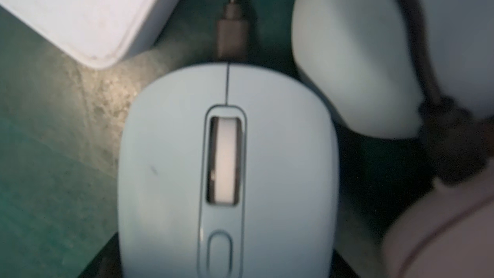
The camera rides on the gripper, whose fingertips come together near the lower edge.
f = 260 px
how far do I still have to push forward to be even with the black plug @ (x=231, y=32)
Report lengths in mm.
That'd be 14mm.
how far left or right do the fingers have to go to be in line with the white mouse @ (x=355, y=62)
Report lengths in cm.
That's 3.2cm to the right.
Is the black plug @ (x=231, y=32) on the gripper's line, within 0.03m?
no
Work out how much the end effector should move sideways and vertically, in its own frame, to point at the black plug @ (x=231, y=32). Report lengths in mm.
Move the gripper 6mm to the right and 71mm up.
